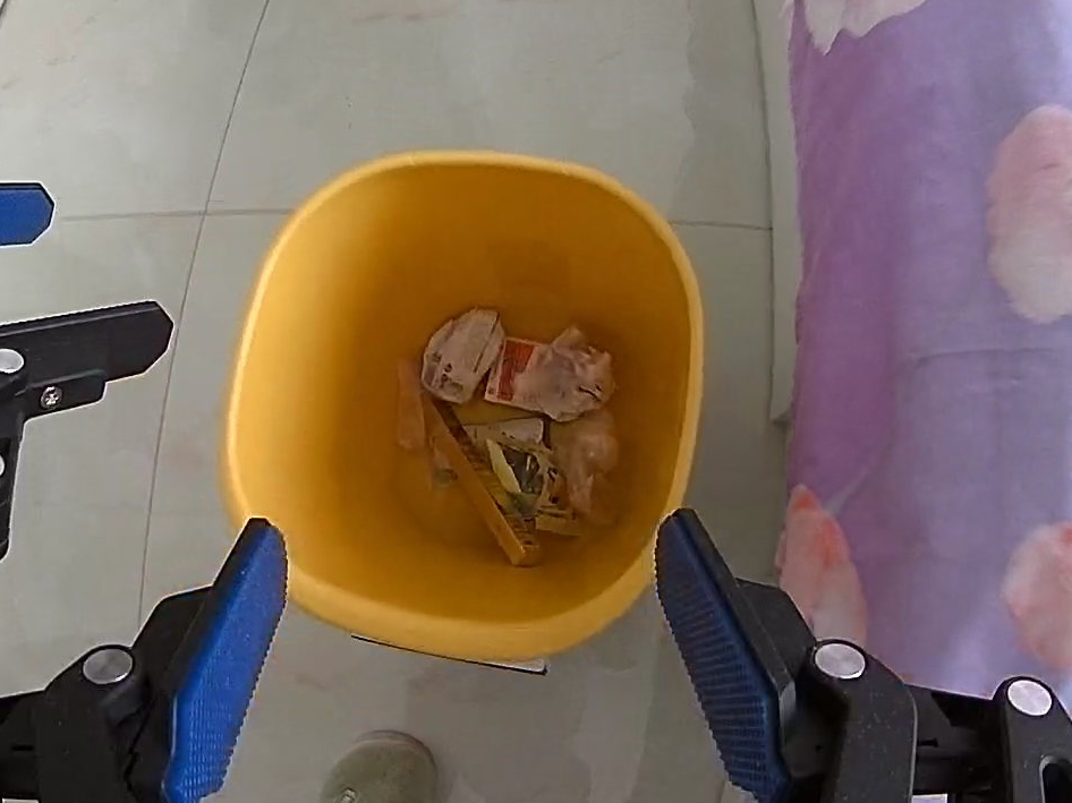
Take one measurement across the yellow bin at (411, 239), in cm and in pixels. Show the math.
Physical size ≈ 22.6 cm
Edge pixels: (421, 651), (508, 155)
Apparent size = √((508 − 421)² + (651 − 155)²) = 504 px
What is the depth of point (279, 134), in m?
0.81
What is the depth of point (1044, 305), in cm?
16.4
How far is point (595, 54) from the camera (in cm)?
75.6
